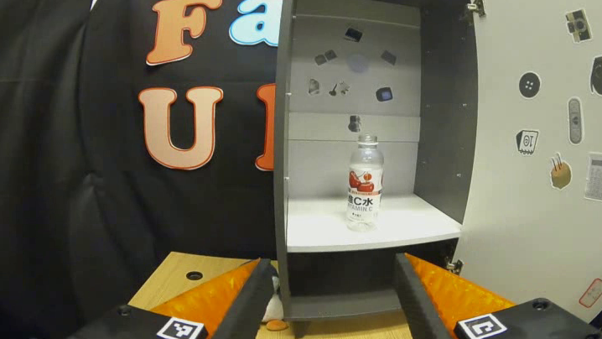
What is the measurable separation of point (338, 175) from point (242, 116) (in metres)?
0.371

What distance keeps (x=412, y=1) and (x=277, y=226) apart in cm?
69.9

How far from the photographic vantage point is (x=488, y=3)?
0.302 m

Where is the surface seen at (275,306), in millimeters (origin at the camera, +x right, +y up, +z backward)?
(-73, -380, -581)

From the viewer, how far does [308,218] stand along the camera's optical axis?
0.565m

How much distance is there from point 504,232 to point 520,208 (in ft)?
0.193

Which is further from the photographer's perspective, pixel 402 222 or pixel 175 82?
pixel 175 82

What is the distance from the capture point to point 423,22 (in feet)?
1.936

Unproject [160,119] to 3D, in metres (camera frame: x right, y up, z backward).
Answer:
(-0.489, 0.177, -0.829)

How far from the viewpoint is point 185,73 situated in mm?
802

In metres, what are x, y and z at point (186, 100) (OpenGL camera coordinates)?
(-0.388, 0.247, -0.818)

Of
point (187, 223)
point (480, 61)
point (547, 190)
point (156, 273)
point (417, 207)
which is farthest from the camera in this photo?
point (187, 223)

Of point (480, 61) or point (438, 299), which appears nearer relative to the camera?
point (438, 299)

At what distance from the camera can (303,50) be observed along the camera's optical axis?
2.122 feet

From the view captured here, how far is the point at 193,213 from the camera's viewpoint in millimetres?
914

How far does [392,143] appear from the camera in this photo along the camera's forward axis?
69.1 cm

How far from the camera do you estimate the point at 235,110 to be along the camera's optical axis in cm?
82.7

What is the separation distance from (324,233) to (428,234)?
0.635 ft

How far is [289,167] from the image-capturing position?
0.715 metres

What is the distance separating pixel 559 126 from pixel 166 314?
0.422 m

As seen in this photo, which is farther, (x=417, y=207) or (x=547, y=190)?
(x=417, y=207)

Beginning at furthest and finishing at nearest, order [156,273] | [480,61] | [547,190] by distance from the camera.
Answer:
[156,273] > [480,61] > [547,190]

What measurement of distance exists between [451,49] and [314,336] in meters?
0.844
